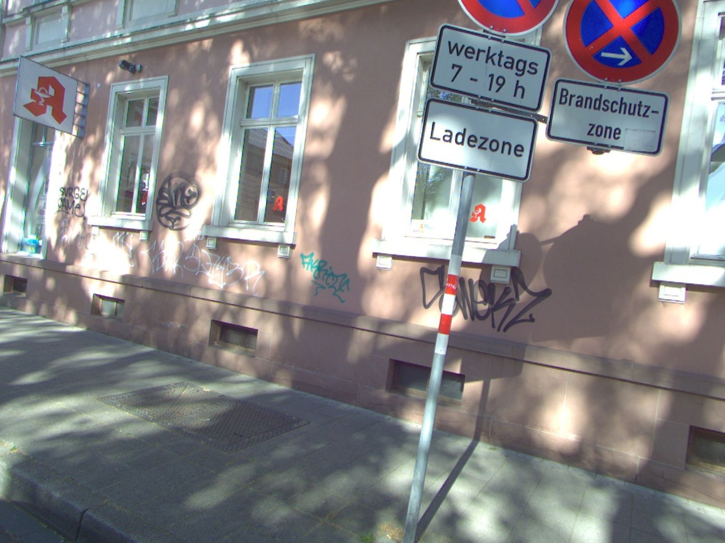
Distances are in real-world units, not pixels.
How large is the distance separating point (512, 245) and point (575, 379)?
1.23 metres

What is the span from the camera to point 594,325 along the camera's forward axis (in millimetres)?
4013

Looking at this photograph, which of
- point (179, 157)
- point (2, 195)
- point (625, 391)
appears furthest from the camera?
point (2, 195)

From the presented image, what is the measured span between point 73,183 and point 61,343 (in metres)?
2.87

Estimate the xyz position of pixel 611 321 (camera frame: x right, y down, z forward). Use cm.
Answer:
(201, 39, 396)

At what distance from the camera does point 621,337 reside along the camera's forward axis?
391 cm

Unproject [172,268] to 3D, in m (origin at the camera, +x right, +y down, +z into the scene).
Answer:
(-2.55, -0.03, 6.60)

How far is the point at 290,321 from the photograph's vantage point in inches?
215

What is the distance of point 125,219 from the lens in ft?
24.4

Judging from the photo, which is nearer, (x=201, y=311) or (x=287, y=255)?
(x=287, y=255)

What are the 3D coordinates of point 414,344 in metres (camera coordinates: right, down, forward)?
(0.49, 0.68, 4.69)

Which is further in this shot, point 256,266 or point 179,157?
point 179,157

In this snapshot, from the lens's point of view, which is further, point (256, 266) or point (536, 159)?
point (256, 266)

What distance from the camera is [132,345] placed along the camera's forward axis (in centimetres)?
659

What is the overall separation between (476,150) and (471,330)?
7.83 ft

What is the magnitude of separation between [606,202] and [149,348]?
569 cm

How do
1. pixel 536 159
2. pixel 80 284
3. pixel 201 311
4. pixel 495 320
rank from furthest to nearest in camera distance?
pixel 80 284 > pixel 201 311 > pixel 495 320 > pixel 536 159

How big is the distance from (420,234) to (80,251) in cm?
568

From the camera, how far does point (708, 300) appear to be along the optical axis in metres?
3.62

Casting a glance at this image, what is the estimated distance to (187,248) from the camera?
21.3ft

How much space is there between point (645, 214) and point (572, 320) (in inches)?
38.5

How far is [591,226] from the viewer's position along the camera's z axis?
13.4 feet

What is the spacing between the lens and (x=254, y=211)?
6786 mm
